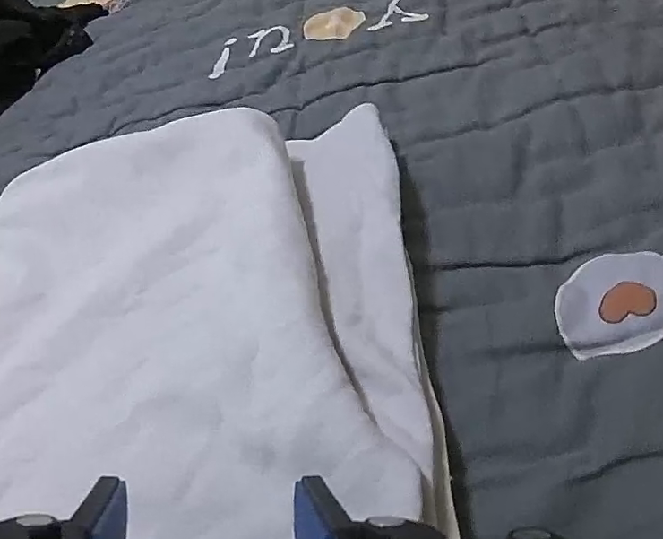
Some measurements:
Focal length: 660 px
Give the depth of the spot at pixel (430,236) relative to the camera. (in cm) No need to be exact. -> Roughly 34 centimeters from the viewpoint.
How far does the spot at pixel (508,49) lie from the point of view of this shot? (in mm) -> 465 millimeters from the camera.
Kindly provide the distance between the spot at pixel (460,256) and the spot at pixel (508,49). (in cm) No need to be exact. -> ~22 centimeters
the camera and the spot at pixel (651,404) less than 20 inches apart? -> Yes
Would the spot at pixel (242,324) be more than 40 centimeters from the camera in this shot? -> No
